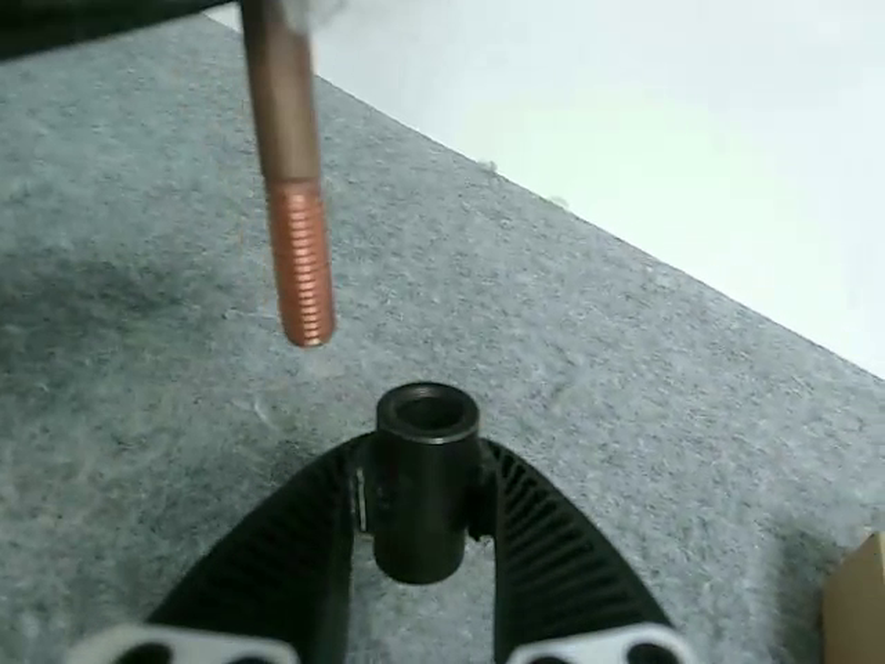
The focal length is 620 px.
Q1. Can u tell how long the black sleeve at (x=422, y=477) is
[A] 77 millimeters [B] 39 millimeters [C] 10 millimeters [D] 20 millimeters
A1. [B]

Q2. Would you say the black sleeve at (x=422, y=477) is wider than 10 millimeters?
[A] No [B] Yes
A2. [B]

Q3. depth from camera for the copper bolt at (x=293, y=208)
[A] 20 millimeters [B] 34 millimeters [C] 57 millimeters [D] 98 millimeters
A3. [D]

